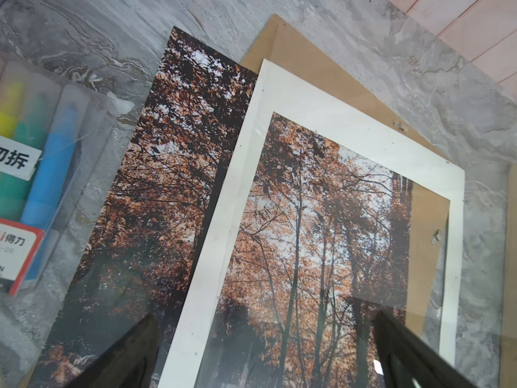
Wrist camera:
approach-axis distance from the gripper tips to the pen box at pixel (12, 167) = 2.9 inches
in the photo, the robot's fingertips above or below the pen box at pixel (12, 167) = Below
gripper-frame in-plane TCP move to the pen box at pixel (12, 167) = Left by 6.4 inches; up by 1.7 inches
